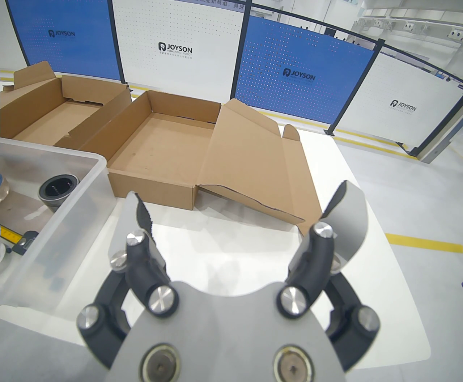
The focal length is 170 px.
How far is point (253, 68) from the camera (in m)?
2.04
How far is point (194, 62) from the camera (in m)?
2.06
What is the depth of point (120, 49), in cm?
200.0
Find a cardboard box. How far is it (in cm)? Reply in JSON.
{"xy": [168, 146], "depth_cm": 42.2}
